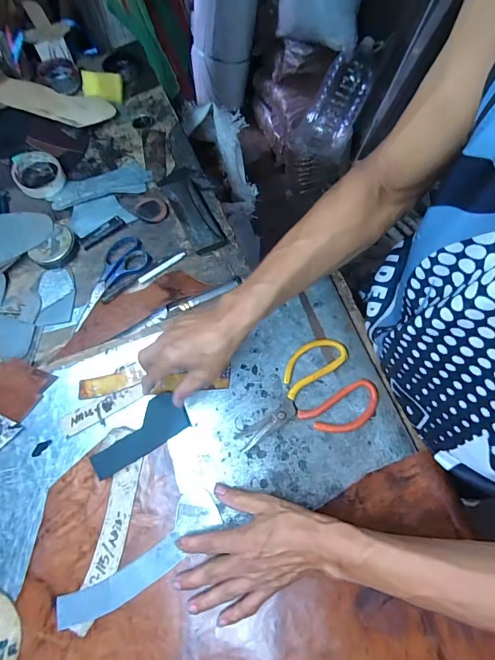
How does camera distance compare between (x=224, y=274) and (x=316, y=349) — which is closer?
(x=316, y=349)

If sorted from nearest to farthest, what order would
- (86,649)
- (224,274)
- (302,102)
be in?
(86,649) → (224,274) → (302,102)

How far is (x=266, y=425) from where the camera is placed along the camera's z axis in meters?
0.459

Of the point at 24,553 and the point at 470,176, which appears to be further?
the point at 24,553

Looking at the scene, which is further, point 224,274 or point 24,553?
point 224,274

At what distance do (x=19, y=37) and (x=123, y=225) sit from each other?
0.487 m

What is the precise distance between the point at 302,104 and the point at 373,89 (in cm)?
30.7

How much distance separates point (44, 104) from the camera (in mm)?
671

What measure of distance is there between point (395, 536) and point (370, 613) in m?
0.113

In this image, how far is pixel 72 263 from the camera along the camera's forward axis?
589 millimetres

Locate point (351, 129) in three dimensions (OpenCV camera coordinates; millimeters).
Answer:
(438, -852, 1500)

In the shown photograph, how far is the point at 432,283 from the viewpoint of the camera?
0.304 metres

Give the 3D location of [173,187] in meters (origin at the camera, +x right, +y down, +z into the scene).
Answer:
(-0.131, -0.250, 0.618)

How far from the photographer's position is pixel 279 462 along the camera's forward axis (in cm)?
44.6

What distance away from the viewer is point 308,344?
1.584ft

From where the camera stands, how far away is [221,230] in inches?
23.49

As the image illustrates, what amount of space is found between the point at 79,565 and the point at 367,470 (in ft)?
1.156

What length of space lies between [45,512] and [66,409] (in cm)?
12.3

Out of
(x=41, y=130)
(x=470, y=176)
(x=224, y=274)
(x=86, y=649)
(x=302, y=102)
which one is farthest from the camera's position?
(x=302, y=102)

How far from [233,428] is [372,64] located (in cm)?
159.1

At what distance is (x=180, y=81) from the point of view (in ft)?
2.652

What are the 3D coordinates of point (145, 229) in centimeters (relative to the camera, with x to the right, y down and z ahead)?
(-17.8, -17.4, 61.1)

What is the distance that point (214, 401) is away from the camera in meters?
0.475
